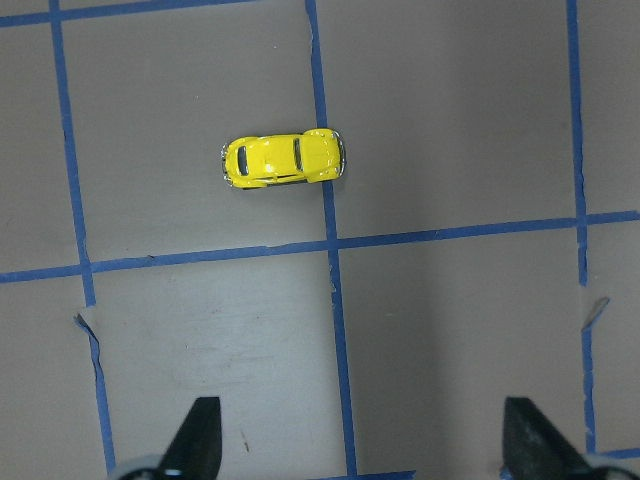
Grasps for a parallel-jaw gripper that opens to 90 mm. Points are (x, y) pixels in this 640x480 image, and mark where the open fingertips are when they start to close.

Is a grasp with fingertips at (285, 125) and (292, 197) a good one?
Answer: Yes

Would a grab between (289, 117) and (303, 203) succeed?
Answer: Yes

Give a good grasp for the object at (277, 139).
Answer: [[281, 127], [289, 195]]

